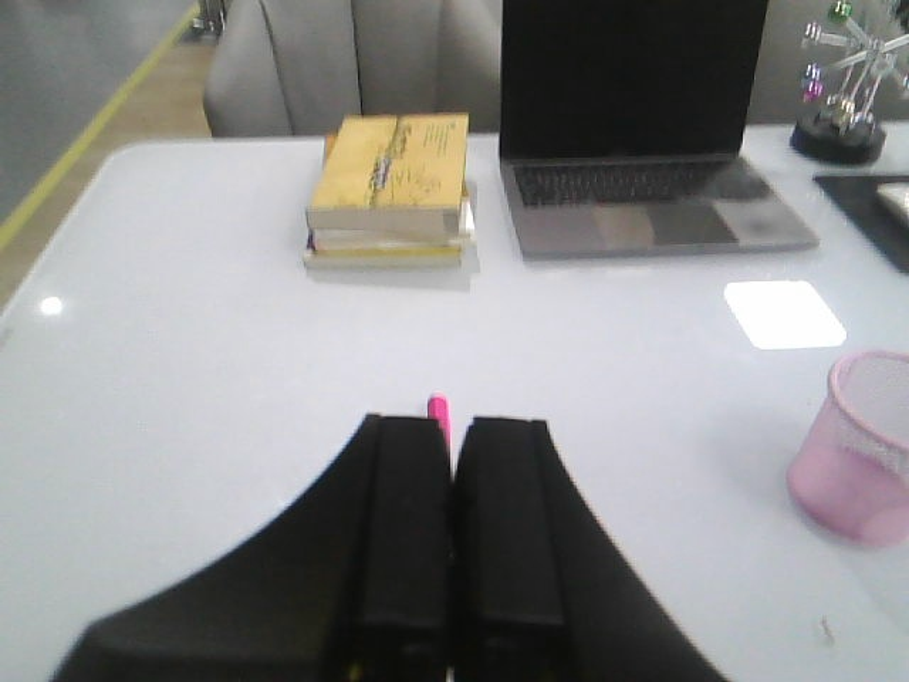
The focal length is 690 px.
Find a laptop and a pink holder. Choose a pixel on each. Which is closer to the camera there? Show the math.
Laptop: at (627, 93), depth: about 80.9 cm
Pink holder: at (850, 468), depth: about 41.8 cm
Comparison: 41.8 < 80.9
Closer: pink holder
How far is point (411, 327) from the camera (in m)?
0.61
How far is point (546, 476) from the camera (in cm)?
9.8
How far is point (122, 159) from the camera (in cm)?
84.1
